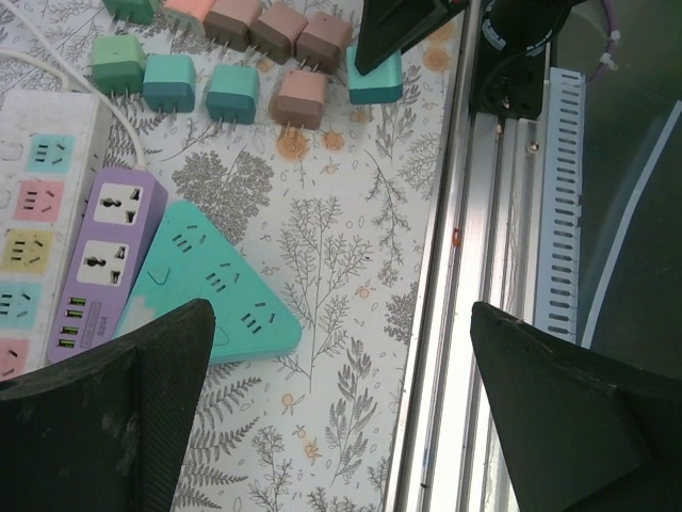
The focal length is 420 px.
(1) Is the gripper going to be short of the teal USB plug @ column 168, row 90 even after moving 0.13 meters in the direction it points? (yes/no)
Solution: Yes.
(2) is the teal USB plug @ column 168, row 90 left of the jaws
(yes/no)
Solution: Yes.
